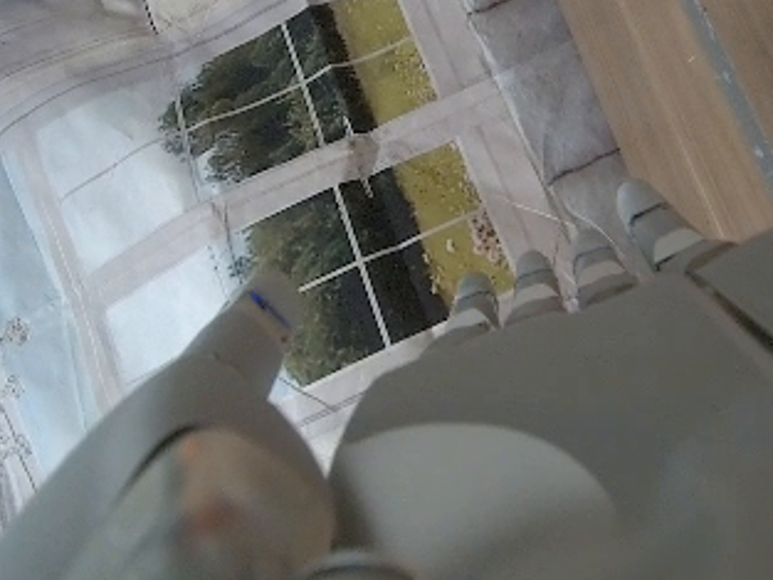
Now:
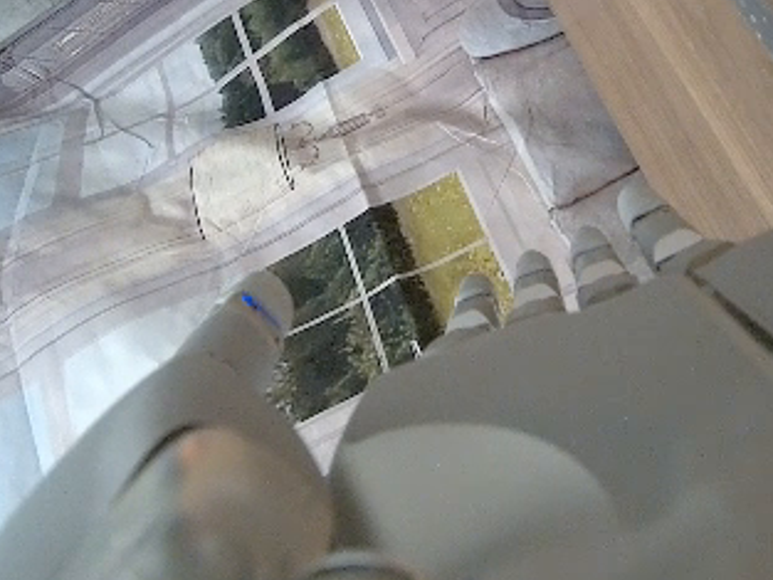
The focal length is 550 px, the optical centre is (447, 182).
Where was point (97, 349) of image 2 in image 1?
[66, 122]
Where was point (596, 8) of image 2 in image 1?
out of view
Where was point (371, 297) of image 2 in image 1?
[309, 83]
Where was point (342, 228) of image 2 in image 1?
[283, 24]
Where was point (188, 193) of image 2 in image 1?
out of view
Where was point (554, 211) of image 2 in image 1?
[472, 14]
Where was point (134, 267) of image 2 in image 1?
[92, 54]
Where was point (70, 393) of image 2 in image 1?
[46, 160]
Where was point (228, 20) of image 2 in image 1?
out of view
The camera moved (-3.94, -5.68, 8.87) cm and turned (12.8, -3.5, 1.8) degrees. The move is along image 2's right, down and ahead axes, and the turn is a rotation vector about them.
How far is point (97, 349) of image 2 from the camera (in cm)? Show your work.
Match in image 1: (66, 122)
Lens distortion: small, but non-square pixels can throw off triangulation
Estimated depth ≈ 51.5 cm
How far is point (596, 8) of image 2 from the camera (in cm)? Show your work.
Match in image 1: out of view, so can't triangulate
Estimated depth ≈ 44.0 cm
